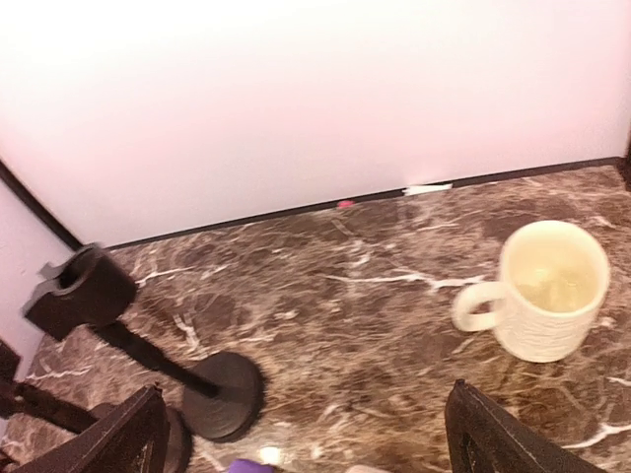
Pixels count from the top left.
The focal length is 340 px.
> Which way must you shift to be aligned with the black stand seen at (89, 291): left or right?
left
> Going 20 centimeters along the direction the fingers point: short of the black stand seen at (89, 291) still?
no
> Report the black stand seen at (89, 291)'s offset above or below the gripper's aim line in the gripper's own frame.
down: 2.4 centimeters
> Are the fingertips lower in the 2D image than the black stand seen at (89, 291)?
yes
